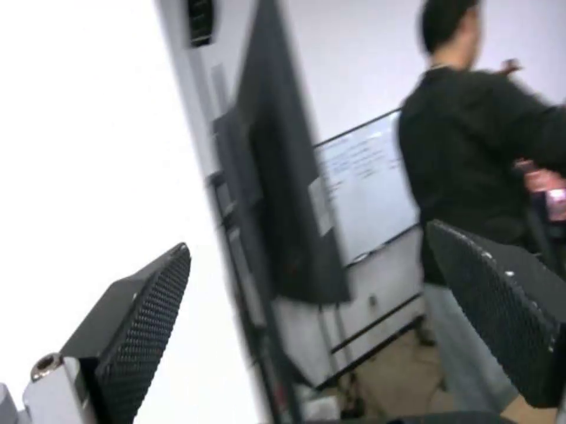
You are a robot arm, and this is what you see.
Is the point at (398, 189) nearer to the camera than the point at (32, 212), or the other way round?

The point at (32, 212) sits closer.

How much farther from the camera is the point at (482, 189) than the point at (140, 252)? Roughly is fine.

Close to 40 centimeters.

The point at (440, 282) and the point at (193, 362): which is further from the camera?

I think the point at (440, 282).

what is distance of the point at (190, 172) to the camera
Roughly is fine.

It's roughly 52 centimeters from the lens.

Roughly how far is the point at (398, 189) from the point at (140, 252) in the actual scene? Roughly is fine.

I get 234 centimeters.

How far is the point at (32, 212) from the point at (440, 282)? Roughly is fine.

Straight line: 111 centimeters.

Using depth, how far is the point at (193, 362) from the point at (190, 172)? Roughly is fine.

It's about 26 centimeters.

